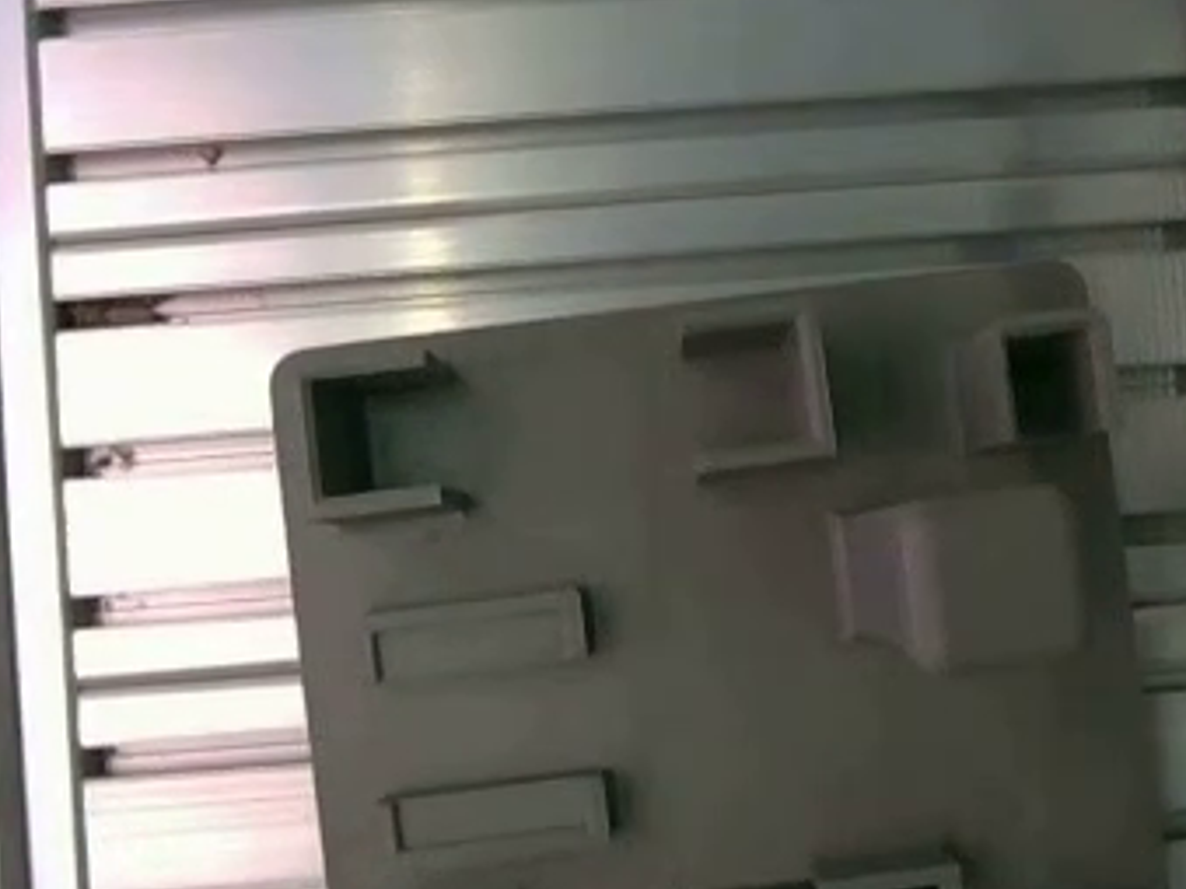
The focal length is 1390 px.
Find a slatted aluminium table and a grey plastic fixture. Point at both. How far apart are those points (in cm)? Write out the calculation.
Slatted aluminium table: pixel (627, 82), depth ≈ 37.4 cm
Grey plastic fixture: pixel (694, 677), depth ≈ 36.0 cm
Difference across the image ≈ 15.9 cm
Depth difference = 37.4 − 36.0 = 1.4 cm
Total distance = √(difference across the image² + depth difference²) = √(15.9² + 1.4²) = 16.0 cm
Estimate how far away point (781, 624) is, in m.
0.36
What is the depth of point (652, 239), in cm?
37.3
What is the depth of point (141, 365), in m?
0.37
